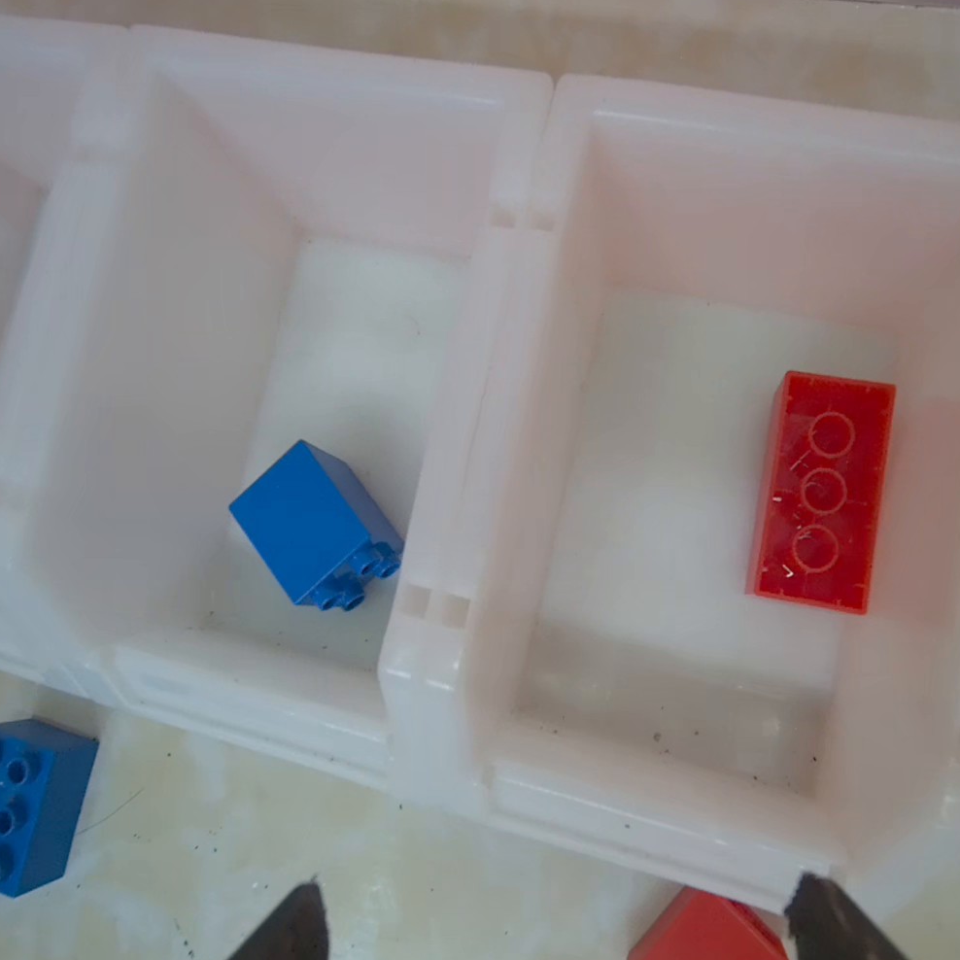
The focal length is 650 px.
If the oblong red lego seen at [821, 491] is the target, which direction of camera turn would worsen the aim, right or left?
Left.
Does dragging the oblong red lego seen at [821, 491] leftward take it away from the middle of the image?
No.
